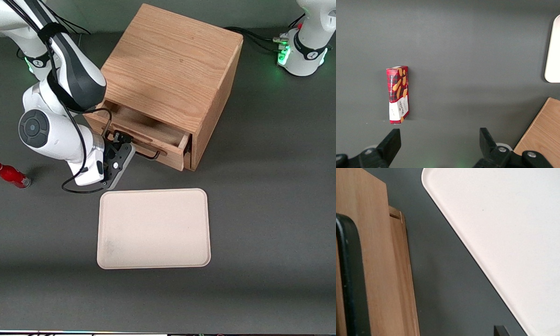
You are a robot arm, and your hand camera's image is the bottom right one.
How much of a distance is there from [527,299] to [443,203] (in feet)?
0.74

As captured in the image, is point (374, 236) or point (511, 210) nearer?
point (374, 236)

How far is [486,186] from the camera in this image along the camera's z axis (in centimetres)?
37.2

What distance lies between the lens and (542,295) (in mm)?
338

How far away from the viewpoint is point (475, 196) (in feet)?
1.24

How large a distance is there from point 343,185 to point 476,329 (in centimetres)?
30.2

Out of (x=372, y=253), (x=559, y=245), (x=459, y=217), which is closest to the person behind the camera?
(x=372, y=253)

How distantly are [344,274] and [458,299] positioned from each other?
0.28 metres

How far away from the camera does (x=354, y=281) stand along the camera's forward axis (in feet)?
0.41

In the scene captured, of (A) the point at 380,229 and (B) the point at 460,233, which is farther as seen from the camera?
(B) the point at 460,233

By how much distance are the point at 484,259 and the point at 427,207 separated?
0.15 metres

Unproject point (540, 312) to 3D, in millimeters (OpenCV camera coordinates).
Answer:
(149, 97, 337)

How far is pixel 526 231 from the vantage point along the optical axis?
0.35 m

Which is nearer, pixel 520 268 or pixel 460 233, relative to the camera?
pixel 520 268

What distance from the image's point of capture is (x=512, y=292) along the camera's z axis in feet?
1.15

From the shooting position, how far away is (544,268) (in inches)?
13.36

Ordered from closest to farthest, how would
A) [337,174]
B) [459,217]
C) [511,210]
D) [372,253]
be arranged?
1. [337,174]
2. [372,253]
3. [511,210]
4. [459,217]

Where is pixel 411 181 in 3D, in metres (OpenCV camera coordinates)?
(-0.071, -0.138, 0.414)

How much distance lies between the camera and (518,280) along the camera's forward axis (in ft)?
1.15

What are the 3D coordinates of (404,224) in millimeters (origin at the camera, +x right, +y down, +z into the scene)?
(-86, -54, 412)

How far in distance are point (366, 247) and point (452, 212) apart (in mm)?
206

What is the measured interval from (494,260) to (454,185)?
15.5 cm

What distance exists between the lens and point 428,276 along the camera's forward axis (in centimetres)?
39.9
